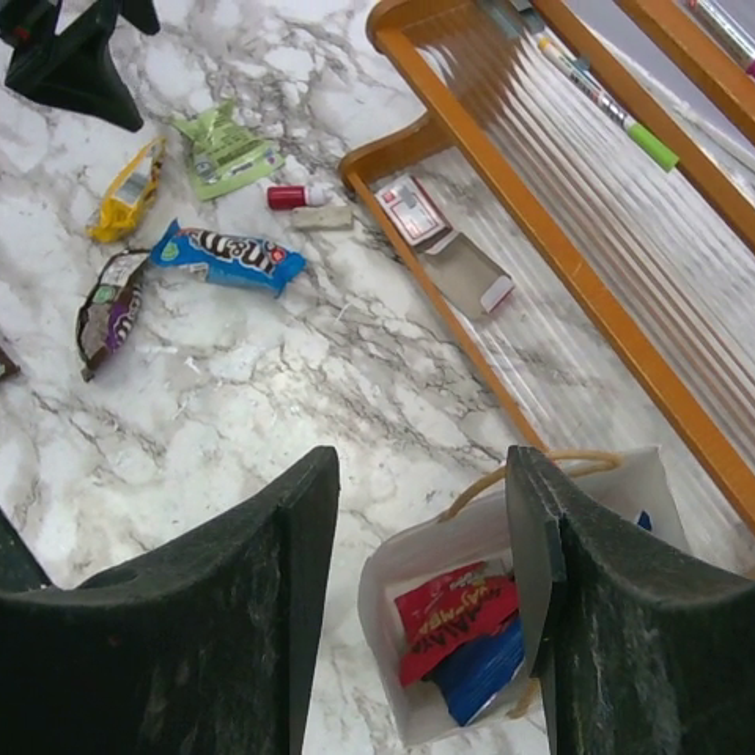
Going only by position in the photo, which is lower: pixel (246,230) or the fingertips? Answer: the fingertips
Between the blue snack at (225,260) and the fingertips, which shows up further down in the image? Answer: the fingertips
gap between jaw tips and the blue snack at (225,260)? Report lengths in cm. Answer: 42.5 cm
